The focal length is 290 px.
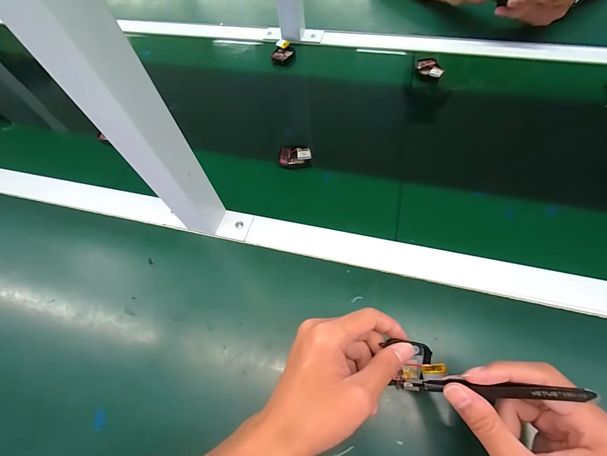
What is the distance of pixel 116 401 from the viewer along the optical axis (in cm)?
29.8

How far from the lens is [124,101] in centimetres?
19.9

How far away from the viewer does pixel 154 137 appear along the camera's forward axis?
23.4cm

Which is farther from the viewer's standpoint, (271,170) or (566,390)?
(271,170)

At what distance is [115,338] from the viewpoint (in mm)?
320

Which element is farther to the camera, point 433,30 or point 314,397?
point 433,30

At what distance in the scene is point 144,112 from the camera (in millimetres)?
218

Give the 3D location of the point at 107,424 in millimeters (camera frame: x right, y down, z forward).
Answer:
(-198, 198, 289)

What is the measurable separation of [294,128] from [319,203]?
23.8 centimetres

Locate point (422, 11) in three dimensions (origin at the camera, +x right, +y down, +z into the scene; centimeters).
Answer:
(25.4, -46.1, 61.1)

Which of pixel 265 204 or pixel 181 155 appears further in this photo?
pixel 265 204

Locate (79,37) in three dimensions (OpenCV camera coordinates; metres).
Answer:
(-0.129, -0.109, 0.164)

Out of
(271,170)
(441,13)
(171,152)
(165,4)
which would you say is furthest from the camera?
(165,4)

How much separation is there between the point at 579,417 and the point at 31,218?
61.1cm

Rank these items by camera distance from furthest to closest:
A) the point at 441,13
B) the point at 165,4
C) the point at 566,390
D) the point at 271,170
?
the point at 165,4 → the point at 441,13 → the point at 271,170 → the point at 566,390

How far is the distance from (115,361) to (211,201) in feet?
0.663

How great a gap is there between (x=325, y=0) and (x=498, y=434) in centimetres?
76.5

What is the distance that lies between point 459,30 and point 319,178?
1.629 feet

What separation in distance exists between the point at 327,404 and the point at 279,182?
0.285 m

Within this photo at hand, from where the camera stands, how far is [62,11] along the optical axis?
15.3 centimetres

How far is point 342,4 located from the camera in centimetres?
62.4

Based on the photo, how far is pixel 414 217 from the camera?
36.7 centimetres

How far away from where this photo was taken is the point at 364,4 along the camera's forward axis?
24.59 inches
